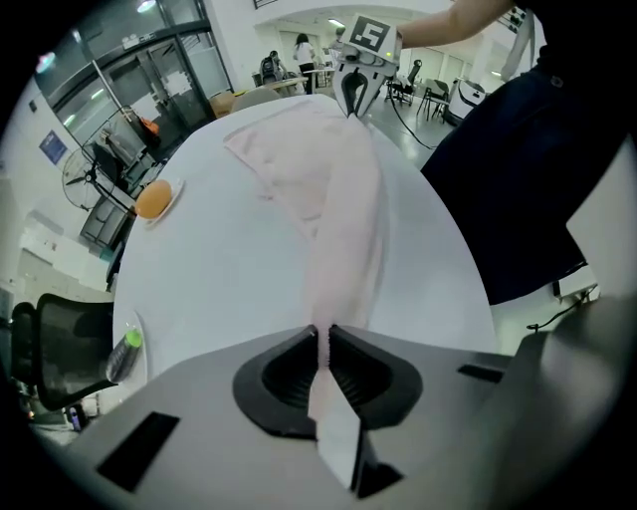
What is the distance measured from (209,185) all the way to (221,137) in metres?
0.26

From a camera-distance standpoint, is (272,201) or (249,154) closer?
(272,201)

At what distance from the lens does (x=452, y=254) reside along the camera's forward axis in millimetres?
158

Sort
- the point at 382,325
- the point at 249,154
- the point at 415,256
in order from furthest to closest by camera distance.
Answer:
the point at 249,154
the point at 415,256
the point at 382,325

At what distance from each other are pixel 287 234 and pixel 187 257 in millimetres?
162

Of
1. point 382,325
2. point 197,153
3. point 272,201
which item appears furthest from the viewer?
point 197,153

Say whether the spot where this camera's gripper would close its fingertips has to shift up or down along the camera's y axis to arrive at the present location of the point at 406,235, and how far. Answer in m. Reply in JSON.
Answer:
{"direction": "up", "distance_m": 0.077}

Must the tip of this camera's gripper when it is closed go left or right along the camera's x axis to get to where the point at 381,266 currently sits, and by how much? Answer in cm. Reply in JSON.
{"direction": "right", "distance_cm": 6.2}

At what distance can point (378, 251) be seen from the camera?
0.17 meters

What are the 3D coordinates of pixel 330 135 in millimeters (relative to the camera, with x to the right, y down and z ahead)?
(25, -255, 274)

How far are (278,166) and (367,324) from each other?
27.8cm

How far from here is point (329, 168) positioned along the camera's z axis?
0.23 metres

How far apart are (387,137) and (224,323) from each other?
0.45m

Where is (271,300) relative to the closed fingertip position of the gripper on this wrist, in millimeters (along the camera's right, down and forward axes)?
(-60, -3, 44)

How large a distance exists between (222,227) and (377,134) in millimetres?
373

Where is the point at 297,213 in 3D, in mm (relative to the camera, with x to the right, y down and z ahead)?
(-30, -54, 196)

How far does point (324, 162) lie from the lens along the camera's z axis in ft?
0.78

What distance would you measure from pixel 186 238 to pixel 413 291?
0.33 m

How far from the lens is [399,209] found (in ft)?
0.62

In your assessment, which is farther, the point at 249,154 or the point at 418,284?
the point at 249,154

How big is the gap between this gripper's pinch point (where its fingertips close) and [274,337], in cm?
7.2

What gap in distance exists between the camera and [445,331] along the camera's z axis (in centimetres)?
12.4

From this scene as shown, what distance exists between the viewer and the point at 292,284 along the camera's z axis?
0.16m

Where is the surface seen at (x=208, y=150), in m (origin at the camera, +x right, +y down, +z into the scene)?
(-0.318, -0.297, 0.322)

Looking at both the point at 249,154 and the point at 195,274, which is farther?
the point at 249,154

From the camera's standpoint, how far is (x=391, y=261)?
0.16 meters

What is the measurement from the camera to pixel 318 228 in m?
0.18
